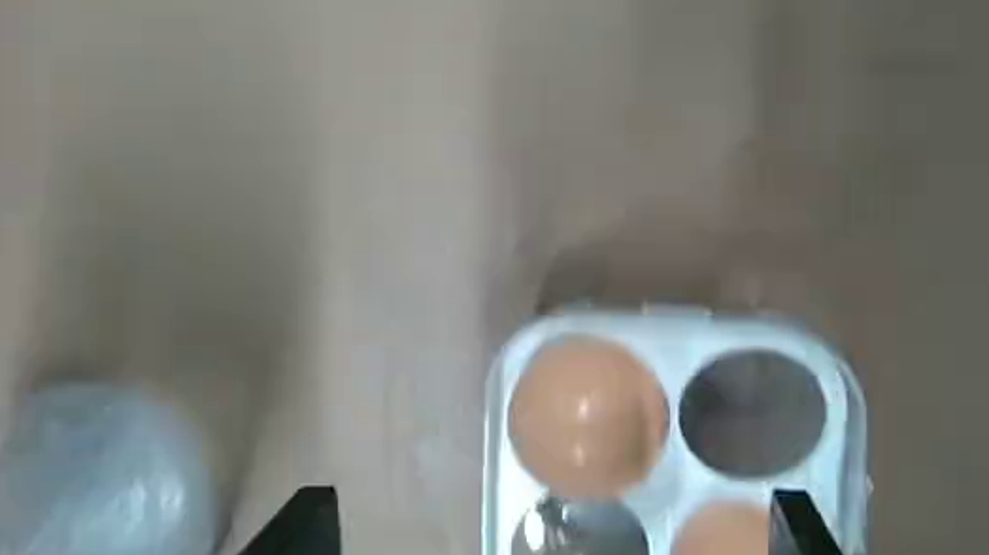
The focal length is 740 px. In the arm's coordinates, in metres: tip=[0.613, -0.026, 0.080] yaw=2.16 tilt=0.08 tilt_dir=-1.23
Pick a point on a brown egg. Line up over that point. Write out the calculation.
Brown egg: pixel (587, 406)
Where the gripper would land: (576, 450)
Error right in the picture ≈ 0.002 m
Error up in the picture ≈ 0.011 m
Picture right, in the arm's axes = (cos(yaw), sin(yaw)) = (cos(2.16), sin(2.16)) = (-0.556, 0.831)
Picture up, in the arm's axes = (-sin(yaw), cos(yaw)) = (-0.831, -0.556)
Move = error right × picture right + error up × picture up = 0.002 × (-0.556, 0.831) + 0.011 × (-0.831, -0.556) = (-0.010, -0.004) m
New position = tip + move = (0.613, -0.026) + (-0.010, -0.004) = (0.603, -0.030) m
Length of the move = √((-0.010)² + (-0.004)²) = 0.011 m
Lined up to begin with (within 0.02 m)? 0.011 < 0.02, so yes
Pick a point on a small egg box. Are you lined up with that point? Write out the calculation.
Small egg box: pixel (769, 414)
Where the gripper would land: (576, 450)
Error right in the picture ≈ 0.053 m
Error up in the picture ≈ 0.000 m
Picture right, in the arm's axes = (cos(yaw), sin(yaw)) = (cos(2.16), sin(2.16)) = (-0.556, 0.831)
Picture up, in the arm's axes = (-sin(yaw), cos(yaw)) = (-0.831, -0.556)
Move = error right × picture right + error up × picture up = 0.053 × (-0.556, 0.831) + 0.000 × (-0.831, -0.556) = (-0.029, 0.044) m
New position = tip + move = (0.613, -0.026) + (-0.029, 0.044) = (0.584, 0.018) m
Length of the move = √((-0.029)² + 0.044²) = 0.053 m
Lined up (within 0.02 m)? 0.053 ≥ 0.02, so no
